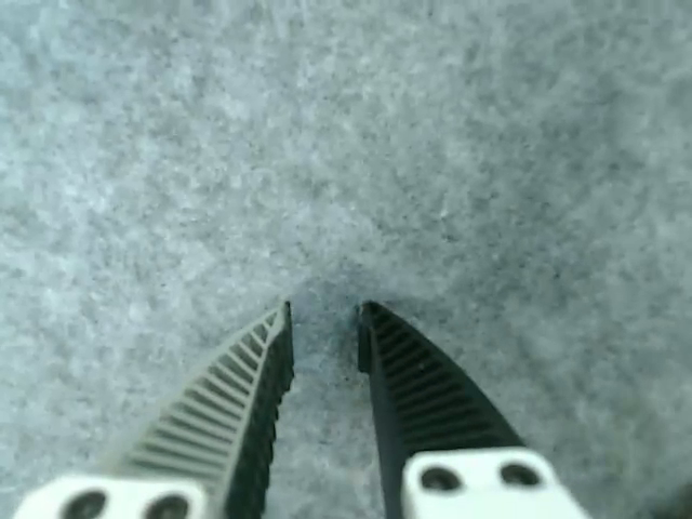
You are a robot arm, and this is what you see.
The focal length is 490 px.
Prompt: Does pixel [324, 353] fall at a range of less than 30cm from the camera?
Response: Yes.

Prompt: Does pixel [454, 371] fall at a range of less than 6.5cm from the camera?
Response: No.

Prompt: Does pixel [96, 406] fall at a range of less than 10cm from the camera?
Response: No.

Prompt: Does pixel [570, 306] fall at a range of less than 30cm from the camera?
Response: Yes.

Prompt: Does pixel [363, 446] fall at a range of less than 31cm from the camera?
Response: Yes.

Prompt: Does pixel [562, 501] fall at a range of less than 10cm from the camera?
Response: Yes.

